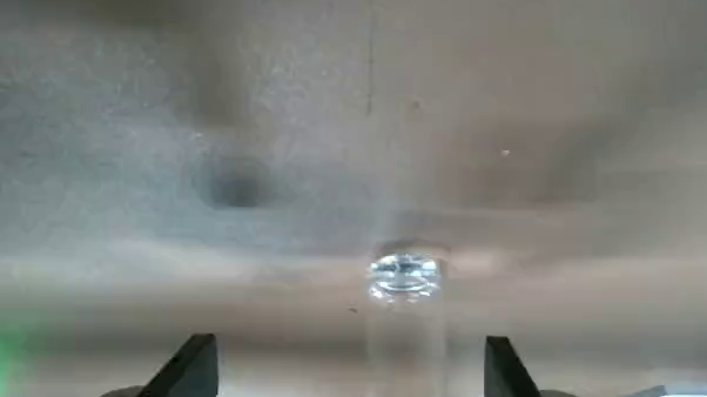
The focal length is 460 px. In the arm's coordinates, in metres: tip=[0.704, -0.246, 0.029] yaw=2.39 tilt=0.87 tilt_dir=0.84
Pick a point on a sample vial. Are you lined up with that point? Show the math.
Sample vial: pixel (405, 357)
Where the gripper would land if lowered vertically: (354, 265)
Offset right in the picture ≈ 0.019 m
Offset up in the picture ≈ -0.030 m
Picture right, in the arm's axes = (cos(yaw), sin(yaw)) = (cos(2.39), sin(2.39)) = (-0.731, 0.683)
Picture up, in the arm's axes = (-sin(yaw), cos(yaw)) = (-0.683, -0.731)
Move = offset right * picture right + offset up * picture up = 0.019 * (-0.731, 0.683) + (-0.030) * (-0.683, -0.731) = (0.007, 0.035) m
Target = tip + move = (0.704, -0.246) + (0.007, 0.035) = (0.711, -0.211) m
Length of the move = sqrt(0.007^2 + 0.035^2) = 0.036 m
Lined up (within 0.02 m)? 0.036 >= 0.02, so no
